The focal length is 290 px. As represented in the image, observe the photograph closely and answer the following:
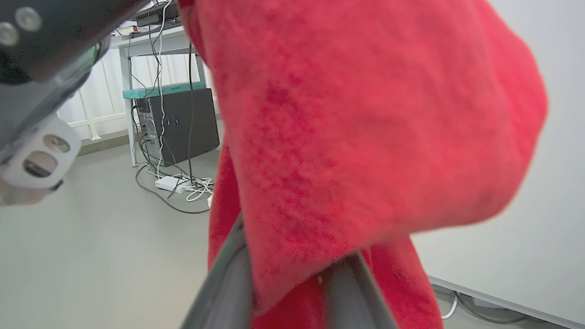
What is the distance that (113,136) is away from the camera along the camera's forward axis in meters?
2.397

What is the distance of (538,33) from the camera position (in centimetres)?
47.2

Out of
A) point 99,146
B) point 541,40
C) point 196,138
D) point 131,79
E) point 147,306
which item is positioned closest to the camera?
point 541,40

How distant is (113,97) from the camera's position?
229.4cm

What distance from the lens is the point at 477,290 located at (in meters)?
0.666

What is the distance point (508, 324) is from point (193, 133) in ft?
6.271

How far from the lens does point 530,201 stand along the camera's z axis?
1.812ft

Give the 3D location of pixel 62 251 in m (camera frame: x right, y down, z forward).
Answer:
(-0.882, 0.332, 1.077)

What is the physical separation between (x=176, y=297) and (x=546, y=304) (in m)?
0.908

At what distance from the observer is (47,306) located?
81.2 cm

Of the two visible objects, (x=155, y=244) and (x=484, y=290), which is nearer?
(x=484, y=290)

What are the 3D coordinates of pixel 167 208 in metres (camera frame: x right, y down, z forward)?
(-0.586, 0.204, 1.350)

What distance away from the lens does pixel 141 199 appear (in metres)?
1.467

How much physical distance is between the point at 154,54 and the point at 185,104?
412mm

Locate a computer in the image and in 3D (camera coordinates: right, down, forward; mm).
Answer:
(179, 123), at (-720, -259, 1858)

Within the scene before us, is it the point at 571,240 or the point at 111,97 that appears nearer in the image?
the point at 571,240

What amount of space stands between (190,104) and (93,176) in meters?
0.784

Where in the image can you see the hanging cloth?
[359, 109]

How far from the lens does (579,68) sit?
0.454 m
